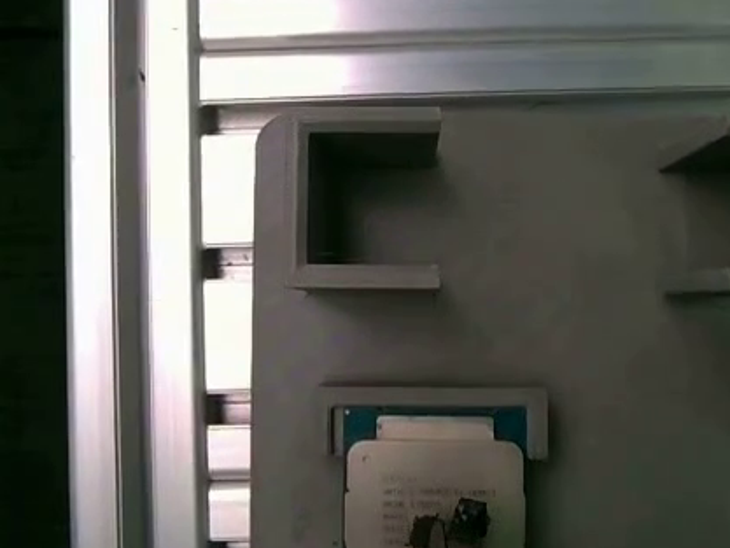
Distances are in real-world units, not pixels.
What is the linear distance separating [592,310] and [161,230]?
0.119 metres

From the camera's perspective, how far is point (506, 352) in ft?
0.597

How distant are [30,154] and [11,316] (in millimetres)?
244

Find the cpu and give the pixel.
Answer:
(407, 480)

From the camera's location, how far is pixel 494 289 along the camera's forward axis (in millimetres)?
183

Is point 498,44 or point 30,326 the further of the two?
point 30,326

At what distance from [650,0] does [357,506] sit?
0.157 meters

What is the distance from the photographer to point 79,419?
0.634 feet

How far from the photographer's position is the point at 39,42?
1.067 meters

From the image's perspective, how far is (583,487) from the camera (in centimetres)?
18.0

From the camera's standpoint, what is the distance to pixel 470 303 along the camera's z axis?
7.21 inches

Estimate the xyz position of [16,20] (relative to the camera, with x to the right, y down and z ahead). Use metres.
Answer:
(-0.525, -0.383, 1.066)

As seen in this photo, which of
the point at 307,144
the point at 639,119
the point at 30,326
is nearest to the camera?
the point at 307,144

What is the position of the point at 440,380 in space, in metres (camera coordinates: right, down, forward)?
(0.020, 0.028, 0.183)

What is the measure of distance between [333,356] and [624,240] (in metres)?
0.083

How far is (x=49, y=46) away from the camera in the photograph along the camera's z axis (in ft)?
3.497

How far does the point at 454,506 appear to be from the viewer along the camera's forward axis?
0.540 ft

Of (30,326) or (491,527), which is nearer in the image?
(491,527)

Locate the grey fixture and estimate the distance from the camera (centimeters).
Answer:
(613, 372), 18.0 centimeters
